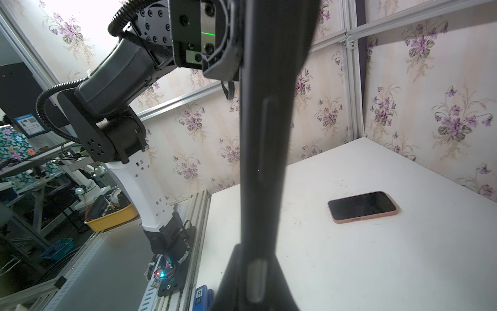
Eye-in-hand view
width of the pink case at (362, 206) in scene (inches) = 3
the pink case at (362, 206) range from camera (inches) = 18
